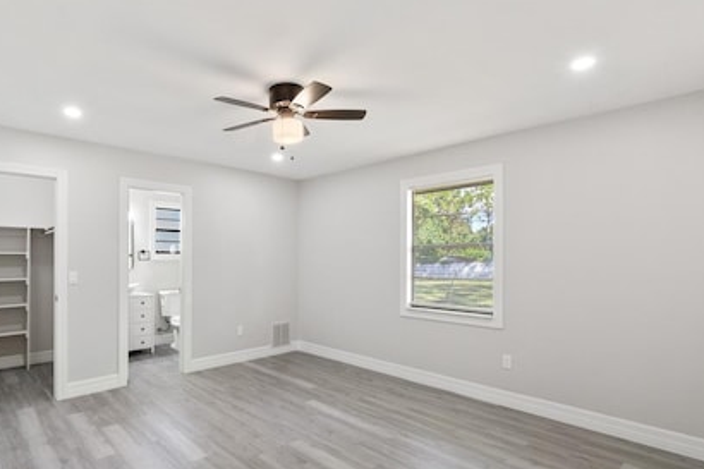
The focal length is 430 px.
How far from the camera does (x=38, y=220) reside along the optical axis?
498 cm

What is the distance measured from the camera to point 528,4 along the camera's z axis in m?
2.15

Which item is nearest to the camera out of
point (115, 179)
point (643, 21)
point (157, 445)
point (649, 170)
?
point (643, 21)

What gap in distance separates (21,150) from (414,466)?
14.0ft

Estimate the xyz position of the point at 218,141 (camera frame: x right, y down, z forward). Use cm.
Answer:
(-139, -96, 428)

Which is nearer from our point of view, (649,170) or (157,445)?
(157,445)

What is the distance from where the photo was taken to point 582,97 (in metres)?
3.46

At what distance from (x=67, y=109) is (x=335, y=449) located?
3357 mm

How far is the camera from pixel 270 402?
4070mm

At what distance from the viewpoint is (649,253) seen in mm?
3630

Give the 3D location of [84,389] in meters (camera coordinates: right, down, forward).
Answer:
(-2.69, 1.55, 4.04)

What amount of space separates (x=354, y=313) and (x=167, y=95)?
3607mm

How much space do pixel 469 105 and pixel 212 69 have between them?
2014 mm

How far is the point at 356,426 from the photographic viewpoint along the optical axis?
11.9 ft

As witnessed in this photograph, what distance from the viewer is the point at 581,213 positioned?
13.0ft

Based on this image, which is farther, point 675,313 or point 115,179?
point 115,179

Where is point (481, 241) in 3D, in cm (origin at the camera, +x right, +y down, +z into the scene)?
(128, 6, 468)

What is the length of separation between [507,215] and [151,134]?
351cm

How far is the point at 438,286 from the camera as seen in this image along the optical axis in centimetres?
501

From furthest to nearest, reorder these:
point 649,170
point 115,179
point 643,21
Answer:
1. point 115,179
2. point 649,170
3. point 643,21

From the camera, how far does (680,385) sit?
3504 mm

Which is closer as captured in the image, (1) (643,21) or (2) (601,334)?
(1) (643,21)

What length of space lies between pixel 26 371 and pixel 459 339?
498 centimetres
